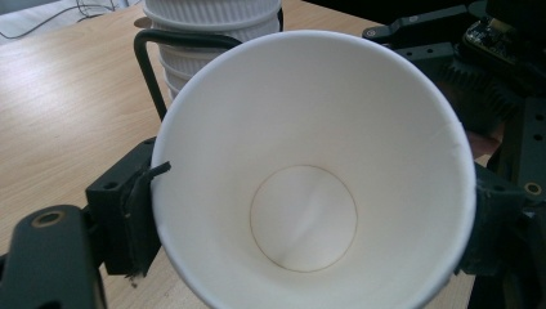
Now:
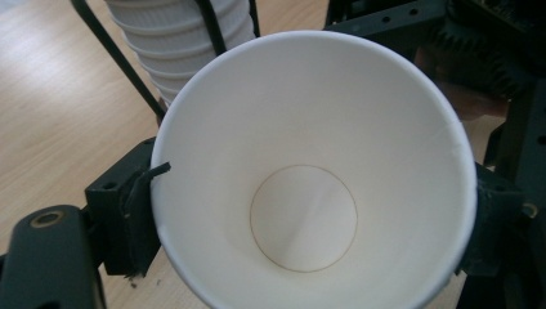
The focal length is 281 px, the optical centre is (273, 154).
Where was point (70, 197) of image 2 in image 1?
hidden
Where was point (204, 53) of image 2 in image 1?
hidden
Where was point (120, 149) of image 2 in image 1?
hidden
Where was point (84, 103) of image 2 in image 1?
[96, 130]
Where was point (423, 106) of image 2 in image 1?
moved
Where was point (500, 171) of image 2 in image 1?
on the gripper
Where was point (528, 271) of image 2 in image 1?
on the gripper
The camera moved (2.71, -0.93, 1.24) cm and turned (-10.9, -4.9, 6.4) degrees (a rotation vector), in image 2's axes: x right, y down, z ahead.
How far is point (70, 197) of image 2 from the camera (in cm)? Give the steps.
Same point in image 1: hidden, so can't triangulate
Depth by eye ≈ 21.3 cm
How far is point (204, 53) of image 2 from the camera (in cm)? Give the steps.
Same point in image 1: hidden, so can't triangulate
Depth by eye ≈ 15.5 cm
